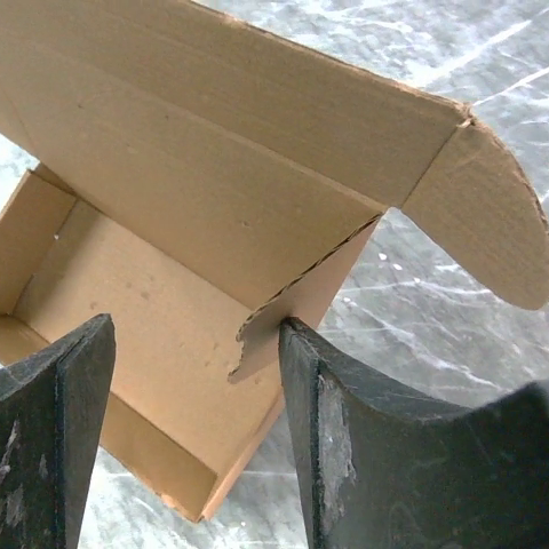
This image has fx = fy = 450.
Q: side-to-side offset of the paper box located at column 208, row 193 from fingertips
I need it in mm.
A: For the paper box: 1 mm to the right.
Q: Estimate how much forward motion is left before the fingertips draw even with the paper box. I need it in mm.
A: The paper box: 53 mm.
